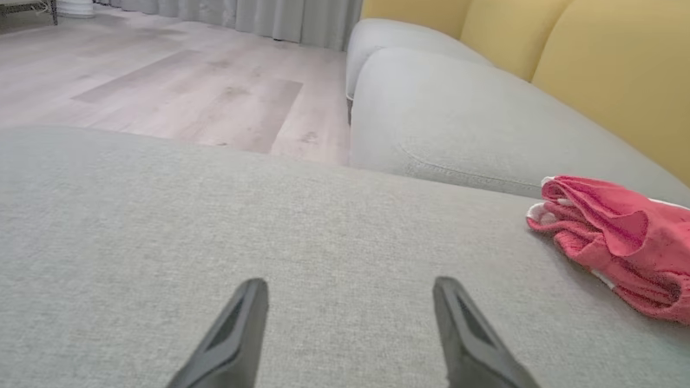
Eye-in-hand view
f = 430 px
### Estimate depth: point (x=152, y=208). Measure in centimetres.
Point (x=152, y=208) is at a depth of 28.2 centimeters.

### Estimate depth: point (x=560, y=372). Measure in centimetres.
Point (x=560, y=372) is at a depth of 20.2 centimeters.

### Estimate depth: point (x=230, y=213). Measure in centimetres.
Point (x=230, y=213) is at a depth of 29.0 centimeters.

